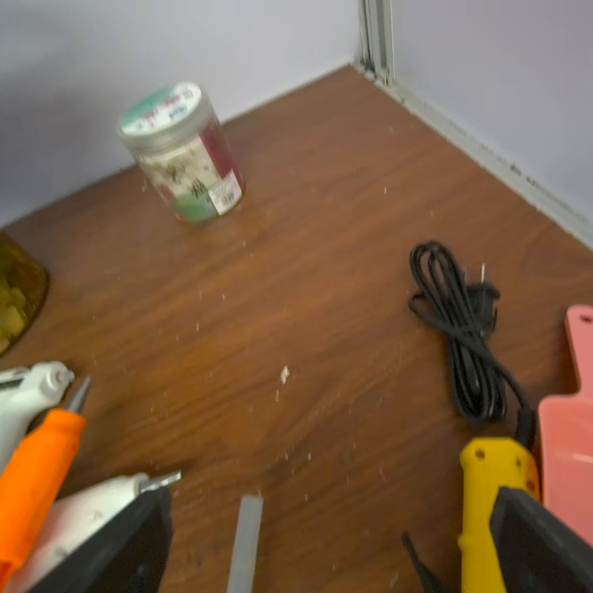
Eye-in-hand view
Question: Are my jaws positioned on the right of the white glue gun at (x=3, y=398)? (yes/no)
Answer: yes

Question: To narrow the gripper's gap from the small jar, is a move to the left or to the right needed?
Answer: left

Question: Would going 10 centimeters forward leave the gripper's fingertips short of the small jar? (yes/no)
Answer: yes

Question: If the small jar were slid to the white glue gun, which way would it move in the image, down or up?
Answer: down

